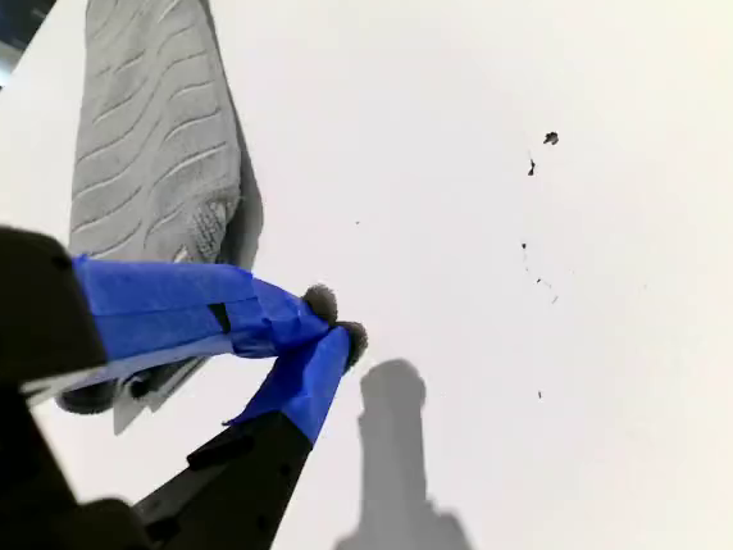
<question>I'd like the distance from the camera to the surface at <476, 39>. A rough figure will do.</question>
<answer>17 centimetres</answer>
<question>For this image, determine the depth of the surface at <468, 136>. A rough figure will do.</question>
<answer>16 centimetres</answer>
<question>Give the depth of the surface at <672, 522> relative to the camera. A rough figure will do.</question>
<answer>11 centimetres</answer>
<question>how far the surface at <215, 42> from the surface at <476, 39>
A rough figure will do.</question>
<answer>16 centimetres</answer>
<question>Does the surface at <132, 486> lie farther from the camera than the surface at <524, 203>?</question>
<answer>Yes</answer>
